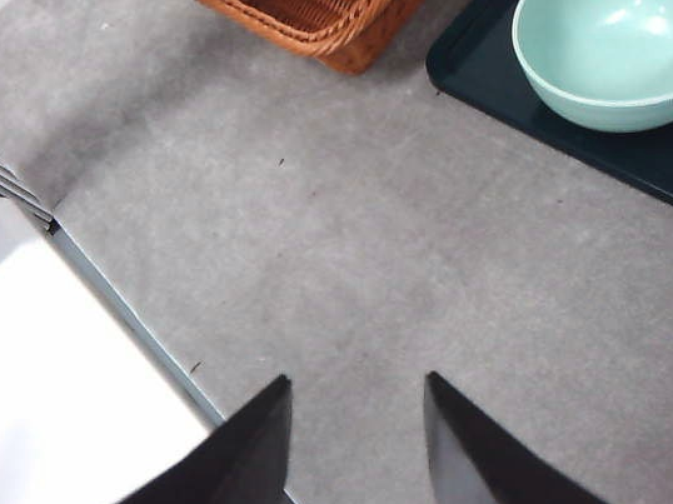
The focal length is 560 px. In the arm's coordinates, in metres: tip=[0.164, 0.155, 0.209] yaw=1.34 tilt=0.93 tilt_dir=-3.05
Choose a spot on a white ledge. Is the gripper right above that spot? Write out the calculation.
White ledge: at (58, 435)
Going straight down, the gripper lands at: (501, 489)
Gap right in the picture ~ -0.292 m
Gap up in the picture ~ 0.042 m
Picture right, in the arm's axes = (cos(yaw), sin(yaw)) = (cos(1.34), sin(1.34)) = (0.229, 0.973)
Picture up, in the arm's axes = (-sin(yaw), cos(yaw)) = (-0.973, 0.229)
Move = gap right * picture right + gap up * picture up = -0.292 * (0.229, 0.973) + 0.042 * (-0.973, 0.229) = (-0.108, -0.274) m
New position = tip + move = (0.164, 0.155) + (-0.108, -0.274) = (0.056, -0.119) m
Length of the move = sqrt((-0.108)**2 + (-0.274)**2) = 0.295 m
Lined up (within 0.02 m)? 0.295 >= 0.02, so no
